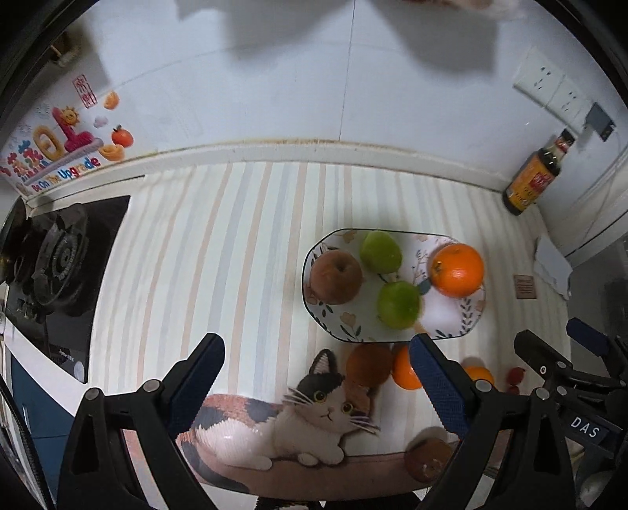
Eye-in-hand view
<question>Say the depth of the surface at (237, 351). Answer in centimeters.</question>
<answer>29.2 cm</answer>
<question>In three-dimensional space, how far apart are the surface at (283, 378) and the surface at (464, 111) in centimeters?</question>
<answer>48.5 cm</answer>
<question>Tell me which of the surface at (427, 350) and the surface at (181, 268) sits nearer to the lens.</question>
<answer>The surface at (427, 350)</answer>
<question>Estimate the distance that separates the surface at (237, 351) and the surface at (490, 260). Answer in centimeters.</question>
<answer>43.8 cm</answer>
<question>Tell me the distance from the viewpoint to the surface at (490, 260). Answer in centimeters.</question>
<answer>35.0 cm</answer>
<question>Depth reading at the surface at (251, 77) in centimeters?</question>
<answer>26.0 cm</answer>
